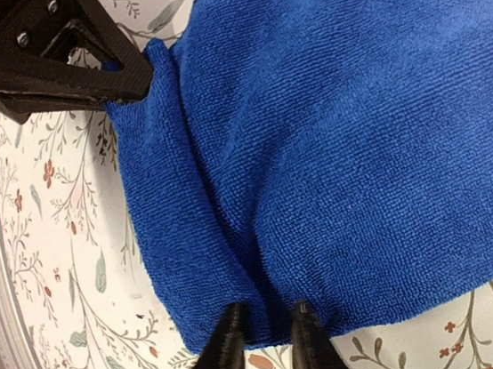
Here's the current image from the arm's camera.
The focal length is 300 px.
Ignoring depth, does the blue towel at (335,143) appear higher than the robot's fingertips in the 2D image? yes
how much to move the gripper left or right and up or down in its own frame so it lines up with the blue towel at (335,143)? 2.0 centimetres to the right / 5.3 centimetres up
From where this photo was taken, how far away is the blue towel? 9.1 centimetres
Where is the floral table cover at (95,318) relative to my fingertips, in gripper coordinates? 10.2 centimetres to the left / 6.1 centimetres down / 2.8 centimetres forward
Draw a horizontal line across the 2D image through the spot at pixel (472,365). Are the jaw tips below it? no
